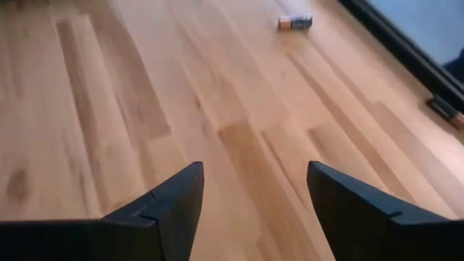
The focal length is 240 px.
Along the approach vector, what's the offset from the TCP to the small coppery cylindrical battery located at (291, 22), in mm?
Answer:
About 274mm.
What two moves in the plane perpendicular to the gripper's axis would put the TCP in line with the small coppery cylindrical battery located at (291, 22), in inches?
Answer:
2.6in to the right and 3.3in up.
